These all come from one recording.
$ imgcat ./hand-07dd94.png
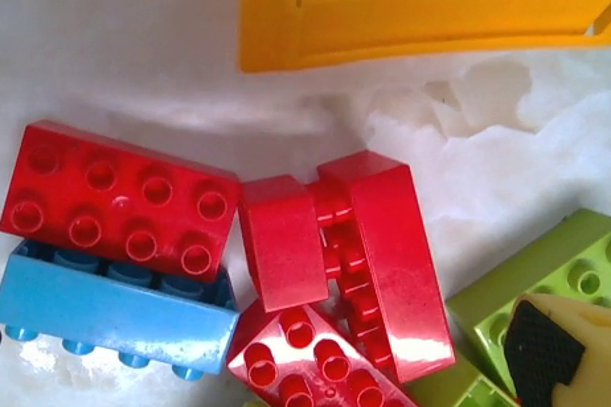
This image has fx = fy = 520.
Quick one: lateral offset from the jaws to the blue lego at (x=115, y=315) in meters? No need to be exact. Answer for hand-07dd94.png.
Left by 0.04 m.

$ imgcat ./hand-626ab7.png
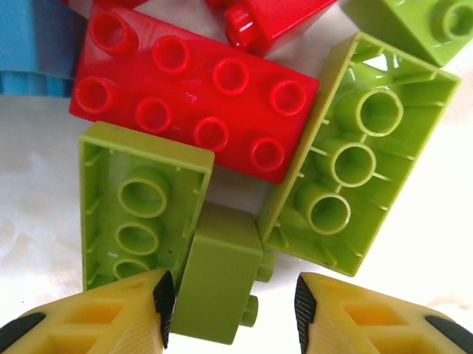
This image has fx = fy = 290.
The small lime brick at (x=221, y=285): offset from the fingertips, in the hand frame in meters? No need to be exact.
Left by 0.00 m; up by 0.01 m; back by 0.01 m.

